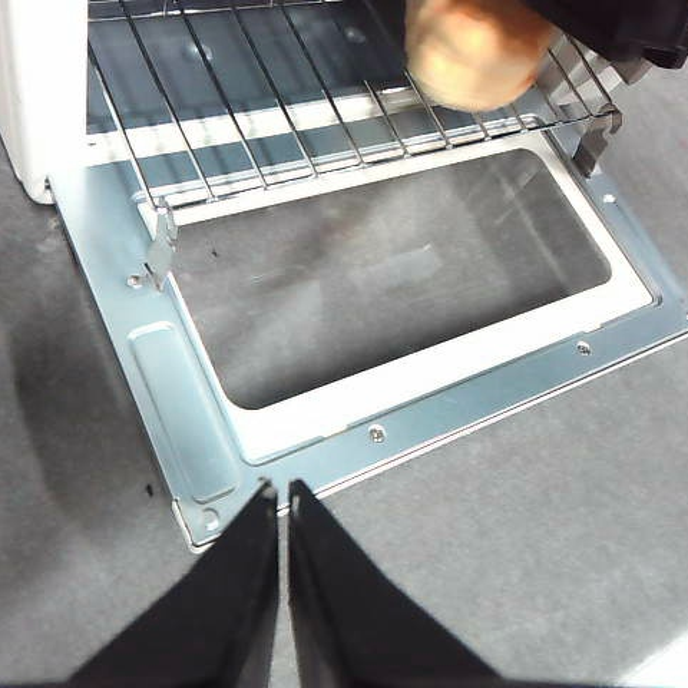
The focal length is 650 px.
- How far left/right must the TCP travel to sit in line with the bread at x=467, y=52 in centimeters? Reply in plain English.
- My estimate is 8.3 cm to the right.
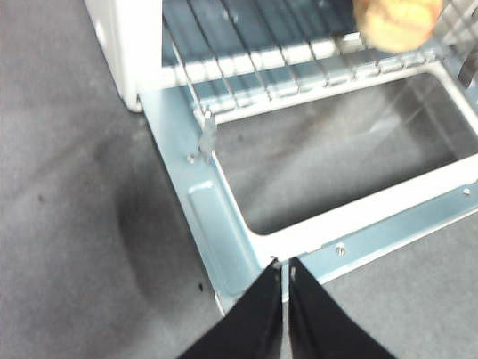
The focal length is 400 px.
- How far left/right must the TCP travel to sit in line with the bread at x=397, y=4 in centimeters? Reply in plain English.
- My estimate is 8.1 cm to the right.
